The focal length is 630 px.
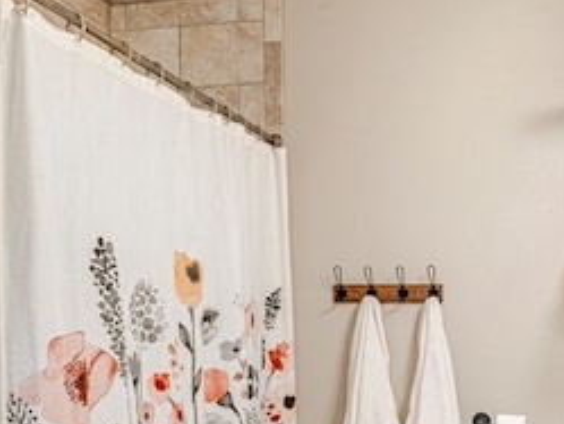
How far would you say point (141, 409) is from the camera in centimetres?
159

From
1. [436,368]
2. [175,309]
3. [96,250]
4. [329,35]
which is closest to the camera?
[96,250]

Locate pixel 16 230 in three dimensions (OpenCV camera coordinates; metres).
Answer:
(-0.51, 0.05, 1.37)

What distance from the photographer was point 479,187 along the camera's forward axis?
7.91 ft

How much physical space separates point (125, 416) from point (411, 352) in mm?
1252

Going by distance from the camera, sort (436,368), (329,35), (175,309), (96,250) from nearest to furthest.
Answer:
1. (96,250)
2. (175,309)
3. (436,368)
4. (329,35)

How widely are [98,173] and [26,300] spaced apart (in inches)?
14.0

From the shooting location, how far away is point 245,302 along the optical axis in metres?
2.20

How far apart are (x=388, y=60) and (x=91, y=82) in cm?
137

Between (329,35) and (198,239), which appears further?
(329,35)

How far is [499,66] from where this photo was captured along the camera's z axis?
2.45m

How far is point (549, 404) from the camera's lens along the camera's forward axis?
2.19 m

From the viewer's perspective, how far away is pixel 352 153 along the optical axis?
8.58ft

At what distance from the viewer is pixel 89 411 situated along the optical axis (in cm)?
142

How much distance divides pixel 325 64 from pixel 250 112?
366 mm

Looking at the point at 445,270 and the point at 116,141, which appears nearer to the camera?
the point at 116,141

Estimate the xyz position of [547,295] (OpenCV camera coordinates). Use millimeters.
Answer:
(1003, 311, 2252)

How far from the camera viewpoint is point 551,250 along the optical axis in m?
2.27

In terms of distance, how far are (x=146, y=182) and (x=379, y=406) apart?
48.6 inches

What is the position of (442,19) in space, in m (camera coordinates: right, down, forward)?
(0.65, -0.74, 2.57)

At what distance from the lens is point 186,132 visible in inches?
77.1

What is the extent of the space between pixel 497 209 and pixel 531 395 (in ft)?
2.38

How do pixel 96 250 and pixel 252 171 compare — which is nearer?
pixel 96 250
